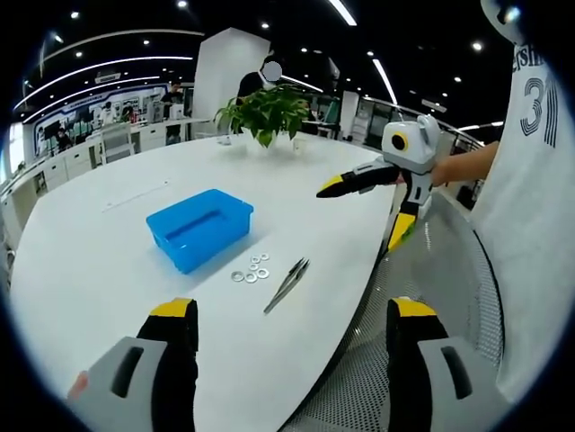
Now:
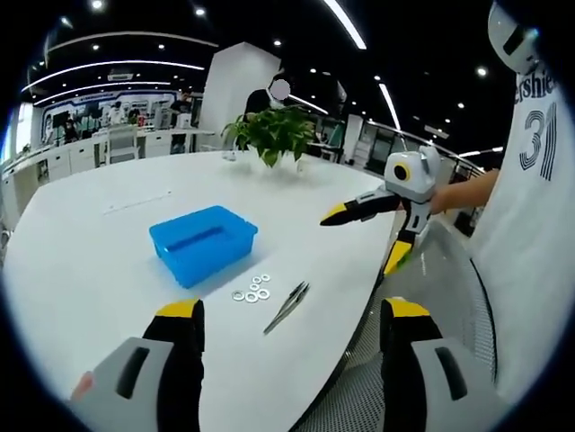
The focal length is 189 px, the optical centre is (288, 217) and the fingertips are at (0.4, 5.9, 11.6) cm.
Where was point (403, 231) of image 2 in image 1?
[406, 203]
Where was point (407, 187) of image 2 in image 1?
[406, 158]
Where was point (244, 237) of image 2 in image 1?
[241, 217]
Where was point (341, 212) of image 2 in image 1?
[338, 184]
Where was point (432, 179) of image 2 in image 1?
[432, 149]
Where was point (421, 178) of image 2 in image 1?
[421, 148]
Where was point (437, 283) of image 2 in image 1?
[441, 256]
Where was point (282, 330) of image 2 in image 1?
[282, 309]
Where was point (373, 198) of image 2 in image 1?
[371, 169]
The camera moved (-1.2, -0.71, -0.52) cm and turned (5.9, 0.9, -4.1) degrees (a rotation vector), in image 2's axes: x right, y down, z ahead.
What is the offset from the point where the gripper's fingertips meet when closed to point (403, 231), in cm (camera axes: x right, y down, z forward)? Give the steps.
Match in image 1: (406, 203)
Lens distortion: too large to triangulate
Estimated depth ≈ 22.2 cm
Right of the camera ≈ 15.7 cm
Down from the camera ≈ 1.9 cm
Offset = (right, down, depth) - fingertips = (15.7, 1.9, 22.2) - (0.4, 5.9, 11.6) = (15.3, -4.0, 10.6) cm
Between the fingers? no
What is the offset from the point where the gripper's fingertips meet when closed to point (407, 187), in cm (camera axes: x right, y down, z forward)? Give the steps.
Match in image 1: (406, 158)
Lens distortion: too large to triangulate
Estimated depth ≈ 22.8 cm
Right of the camera ≈ 16.9 cm
Down from the camera ≈ -4.3 cm
Offset = (right, down, depth) - fingertips = (16.9, -4.3, 22.8) - (0.4, 5.9, 11.6) = (16.5, -10.2, 11.2) cm
Between the fingers? no
